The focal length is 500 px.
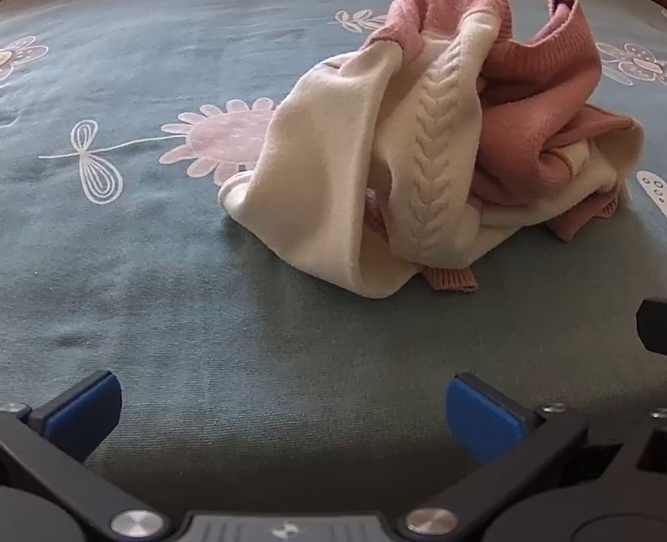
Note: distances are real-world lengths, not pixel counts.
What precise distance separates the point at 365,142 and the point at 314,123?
0.146ft

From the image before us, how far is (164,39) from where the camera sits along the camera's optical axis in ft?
1.87

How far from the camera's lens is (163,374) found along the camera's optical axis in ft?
0.88

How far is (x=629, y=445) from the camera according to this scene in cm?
7.8

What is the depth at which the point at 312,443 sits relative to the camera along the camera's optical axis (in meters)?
0.25

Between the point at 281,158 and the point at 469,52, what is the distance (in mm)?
126

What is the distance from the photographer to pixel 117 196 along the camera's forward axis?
36.1 cm

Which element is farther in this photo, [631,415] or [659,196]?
[659,196]

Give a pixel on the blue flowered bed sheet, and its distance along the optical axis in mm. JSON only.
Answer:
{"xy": [22, 209], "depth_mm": 353}

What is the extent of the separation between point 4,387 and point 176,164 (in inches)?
8.75

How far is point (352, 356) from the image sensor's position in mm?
280

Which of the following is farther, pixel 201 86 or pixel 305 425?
pixel 201 86

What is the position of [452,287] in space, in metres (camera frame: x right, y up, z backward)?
(0.074, -0.011, -0.306)

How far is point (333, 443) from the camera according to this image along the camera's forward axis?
0.25 m

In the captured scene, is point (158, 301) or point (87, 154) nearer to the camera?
point (158, 301)

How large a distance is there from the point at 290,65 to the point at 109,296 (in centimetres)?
33.8

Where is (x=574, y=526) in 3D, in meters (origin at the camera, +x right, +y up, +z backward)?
(0.035, -0.036, -0.058)

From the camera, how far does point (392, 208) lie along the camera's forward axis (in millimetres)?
258
